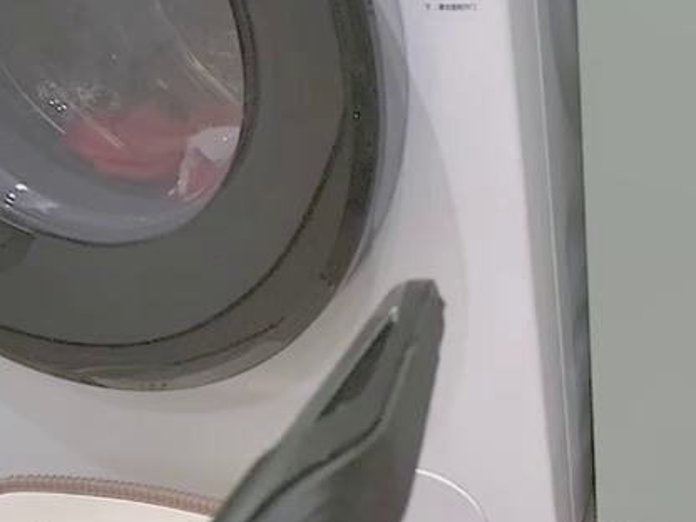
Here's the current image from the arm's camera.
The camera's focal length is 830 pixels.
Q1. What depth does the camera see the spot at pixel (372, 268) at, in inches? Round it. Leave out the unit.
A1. 23

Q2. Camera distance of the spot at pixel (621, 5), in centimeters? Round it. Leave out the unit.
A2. 45

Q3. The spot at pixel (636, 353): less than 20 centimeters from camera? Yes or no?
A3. No.

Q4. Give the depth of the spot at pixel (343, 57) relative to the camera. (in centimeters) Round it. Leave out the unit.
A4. 48

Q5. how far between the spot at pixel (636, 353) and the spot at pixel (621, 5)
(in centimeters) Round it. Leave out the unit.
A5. 24

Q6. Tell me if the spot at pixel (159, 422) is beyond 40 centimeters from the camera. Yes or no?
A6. Yes.

